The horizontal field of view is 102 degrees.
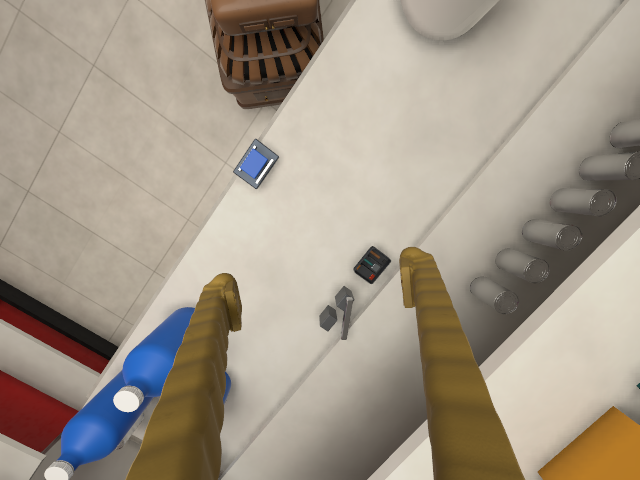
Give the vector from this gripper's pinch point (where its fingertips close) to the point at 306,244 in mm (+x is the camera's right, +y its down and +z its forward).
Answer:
(-50, -20, 729)

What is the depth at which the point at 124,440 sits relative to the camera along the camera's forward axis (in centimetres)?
99.3

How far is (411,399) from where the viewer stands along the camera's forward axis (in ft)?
3.395

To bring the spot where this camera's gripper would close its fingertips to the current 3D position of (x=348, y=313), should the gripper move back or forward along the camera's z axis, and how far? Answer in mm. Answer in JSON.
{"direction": "forward", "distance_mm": 685}

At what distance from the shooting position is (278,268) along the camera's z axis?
3.209 ft

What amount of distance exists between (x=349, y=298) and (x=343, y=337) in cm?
15.7

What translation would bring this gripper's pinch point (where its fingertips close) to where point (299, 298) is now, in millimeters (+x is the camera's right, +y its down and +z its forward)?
(-80, 192, 775)

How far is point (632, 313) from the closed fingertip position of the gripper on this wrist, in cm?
53.6

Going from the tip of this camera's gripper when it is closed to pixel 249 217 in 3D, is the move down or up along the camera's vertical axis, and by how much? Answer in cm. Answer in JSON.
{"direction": "up", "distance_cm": 11.9}

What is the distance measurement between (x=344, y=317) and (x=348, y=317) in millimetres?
14

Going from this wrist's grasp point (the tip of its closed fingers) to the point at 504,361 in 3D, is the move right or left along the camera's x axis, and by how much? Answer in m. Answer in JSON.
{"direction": "right", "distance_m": 0.305}

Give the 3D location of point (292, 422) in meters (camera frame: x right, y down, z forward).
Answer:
(-0.112, 0.741, 1.046)

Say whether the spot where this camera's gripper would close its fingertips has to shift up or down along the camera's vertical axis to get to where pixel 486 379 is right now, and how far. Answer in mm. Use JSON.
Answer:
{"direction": "down", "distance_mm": 197}

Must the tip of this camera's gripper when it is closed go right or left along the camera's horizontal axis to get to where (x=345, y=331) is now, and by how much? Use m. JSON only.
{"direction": "right", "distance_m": 0.093}

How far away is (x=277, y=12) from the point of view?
88.3 cm

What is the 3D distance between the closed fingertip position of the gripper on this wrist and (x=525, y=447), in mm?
553

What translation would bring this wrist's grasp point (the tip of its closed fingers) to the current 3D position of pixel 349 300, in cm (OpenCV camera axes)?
(10.4, 17.5, 67.0)

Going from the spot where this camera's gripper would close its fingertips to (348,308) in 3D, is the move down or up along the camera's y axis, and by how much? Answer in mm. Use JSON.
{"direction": "down", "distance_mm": 205}

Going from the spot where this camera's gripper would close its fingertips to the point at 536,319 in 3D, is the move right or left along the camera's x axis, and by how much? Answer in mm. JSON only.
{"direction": "right", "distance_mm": 356}

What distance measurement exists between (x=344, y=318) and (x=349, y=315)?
21mm
